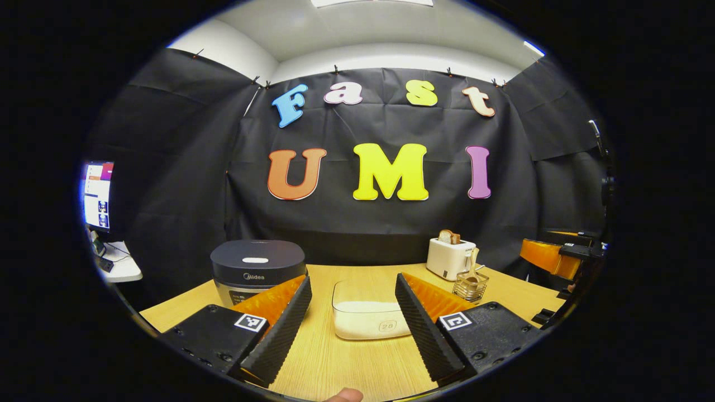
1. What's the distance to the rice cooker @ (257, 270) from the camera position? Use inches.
9.7 inches
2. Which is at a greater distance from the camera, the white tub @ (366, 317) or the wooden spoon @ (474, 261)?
the wooden spoon
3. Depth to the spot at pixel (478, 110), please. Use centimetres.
66.0 centimetres
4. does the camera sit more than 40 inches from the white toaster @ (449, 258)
no
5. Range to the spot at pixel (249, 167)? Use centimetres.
81.2 centimetres
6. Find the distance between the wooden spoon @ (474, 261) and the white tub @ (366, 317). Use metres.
0.361 metres
